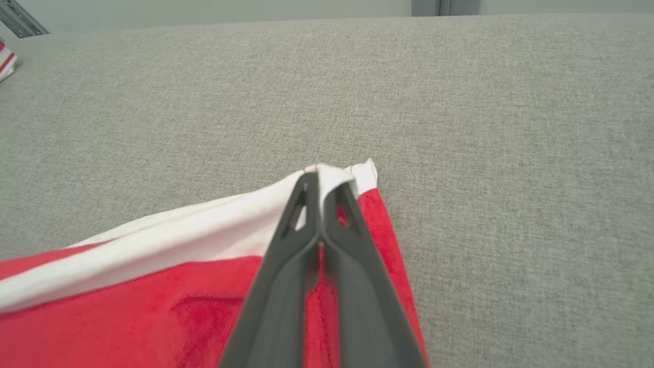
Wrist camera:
1. Say the depth of the point at (x=427, y=249).
I'd say 7.0 inches.
2. Which lies at a shorter distance from the camera: the point at (x=203, y=191) or the point at (x=191, y=24)?
It looks like the point at (x=203, y=191) is nearer.
3. the depth at the point at (x=604, y=279)?
Depth: 6.3 inches.
